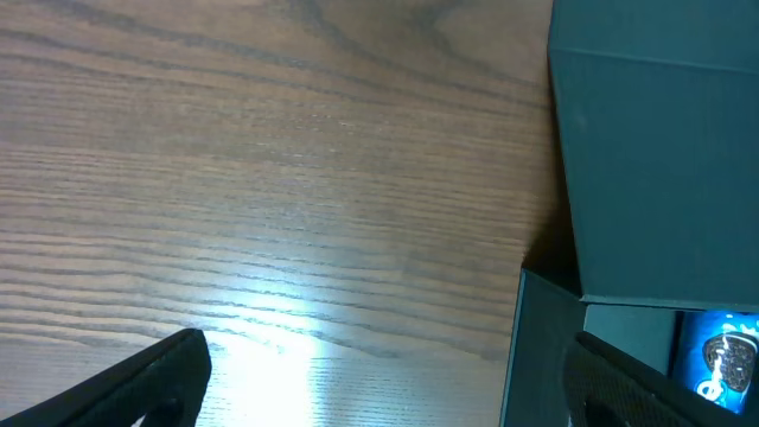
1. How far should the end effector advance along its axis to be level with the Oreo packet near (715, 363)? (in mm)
Around 134 millimetres forward.
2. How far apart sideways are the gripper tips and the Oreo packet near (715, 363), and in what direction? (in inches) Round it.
That's 10 inches right.
